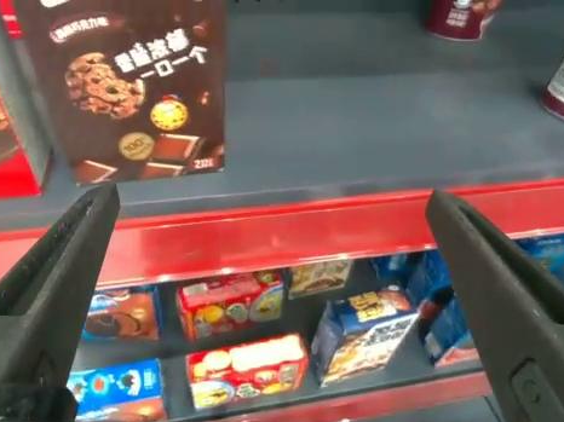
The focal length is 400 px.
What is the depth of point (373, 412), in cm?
57.6
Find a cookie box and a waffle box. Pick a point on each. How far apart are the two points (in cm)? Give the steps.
Cookie box: pixel (247, 370), depth ≈ 47.1 cm
Waffle box: pixel (126, 56), depth ≈ 18.4 cm
Offset across the image ≈ 26.1 cm
Depth offset = 47.1 − 18.4 = 28.7 cm
Straight-line distance = √(offset across the image² + depth offset²) = √(26.1² + 28.7²) = 38.8 cm
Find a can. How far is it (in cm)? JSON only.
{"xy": [460, 19], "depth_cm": 41.6}
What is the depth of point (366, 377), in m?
0.56
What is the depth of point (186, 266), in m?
0.23
